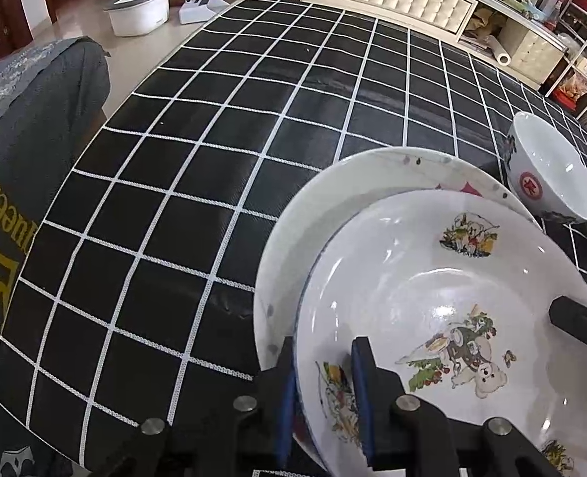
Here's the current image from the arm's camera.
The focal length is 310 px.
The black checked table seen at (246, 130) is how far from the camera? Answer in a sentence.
The black checked table seen at (246, 130) has a depth from the camera of 0.222 metres.
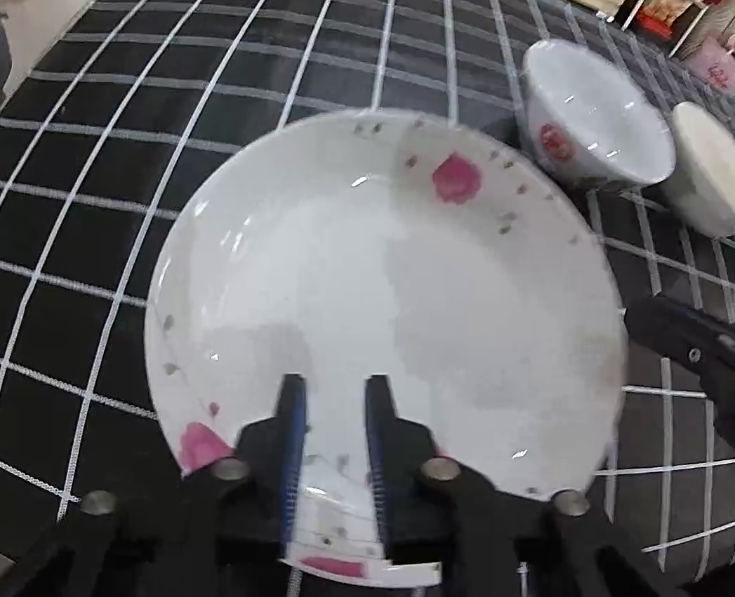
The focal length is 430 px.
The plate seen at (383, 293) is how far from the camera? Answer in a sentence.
The plate seen at (383, 293) has a depth from the camera of 0.182 metres.
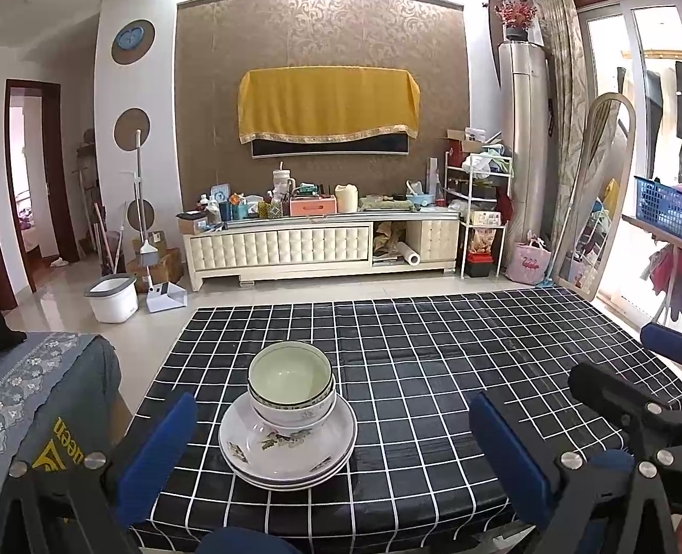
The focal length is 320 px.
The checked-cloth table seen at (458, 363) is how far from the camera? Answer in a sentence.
The checked-cloth table seen at (458, 363) has a depth from the camera of 0.575 metres.
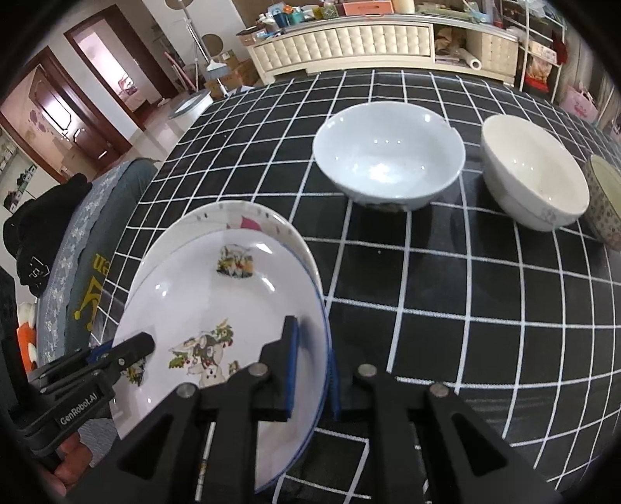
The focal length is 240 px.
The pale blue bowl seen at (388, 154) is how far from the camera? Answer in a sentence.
The pale blue bowl seen at (388, 154) has a depth from the camera of 0.183 metres.
